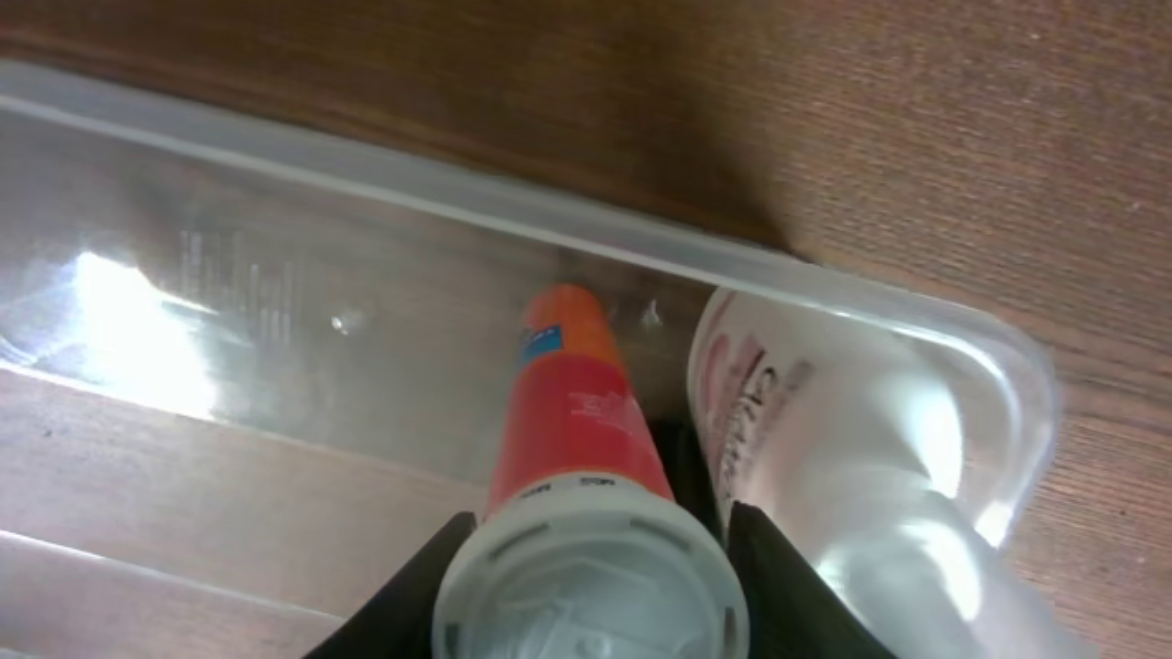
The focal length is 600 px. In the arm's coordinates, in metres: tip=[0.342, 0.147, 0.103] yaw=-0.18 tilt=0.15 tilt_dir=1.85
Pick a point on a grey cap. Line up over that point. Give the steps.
Grey cap: at (585, 495)
Where the gripper would land: (605, 334)
Offset right in the image: about 0.002 m
Offset up in the image: about 0.021 m (measured in the arm's xy plane; from this camera angle, the point appears below the landing spot)
Image right, in the arm's axes = (cos(yaw), sin(yaw)) = (cos(-0.18), sin(-0.18)) = (0.984, -0.179)
Image up, in the arm's axes = (-sin(yaw), cos(yaw)) = (0.179, 0.984)
Move = offset right * image right + offset up * image up = 0.002 * (0.984, -0.179) + 0.021 * (0.179, 0.984) = (0.006, 0.020) m
Goal = tip + move = (0.342, 0.147) + (0.006, 0.020) = (0.348, 0.167) m
Length of the move = sqrt(0.006^2 + 0.020^2) = 0.021 m
Lined up to begin with (within 0.02 m)? 0.021 >= 0.02, so no
